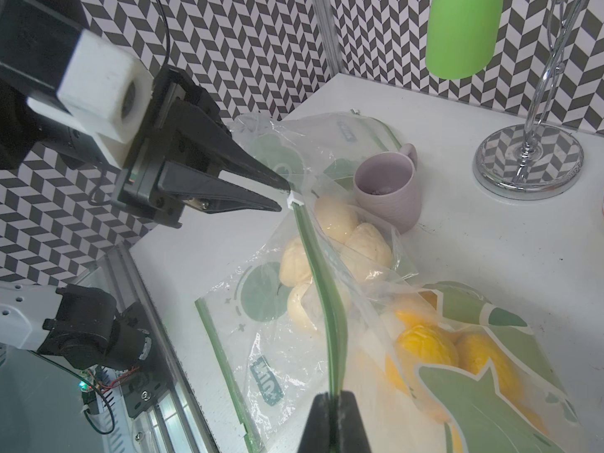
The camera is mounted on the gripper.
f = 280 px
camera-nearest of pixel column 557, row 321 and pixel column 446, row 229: pixel column 557, row 321
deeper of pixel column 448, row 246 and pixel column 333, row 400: pixel column 448, row 246
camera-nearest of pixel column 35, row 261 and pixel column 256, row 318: pixel column 256, row 318
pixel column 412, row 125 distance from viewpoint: 59.1 cm
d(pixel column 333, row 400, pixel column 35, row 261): 75.5 cm
